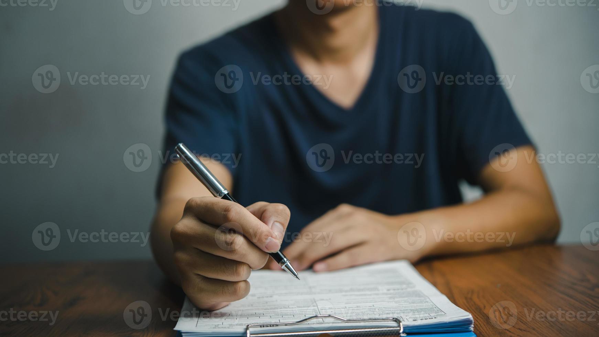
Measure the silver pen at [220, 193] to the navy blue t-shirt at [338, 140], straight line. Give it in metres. Just about 0.32 metres.
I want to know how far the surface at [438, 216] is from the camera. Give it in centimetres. Estimated at 60 centimetres.
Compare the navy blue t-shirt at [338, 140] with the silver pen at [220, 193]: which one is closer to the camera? I'd say the silver pen.
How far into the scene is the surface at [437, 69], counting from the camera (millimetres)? 757 millimetres.
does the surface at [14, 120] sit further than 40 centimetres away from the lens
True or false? true
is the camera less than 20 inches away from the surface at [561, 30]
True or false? false
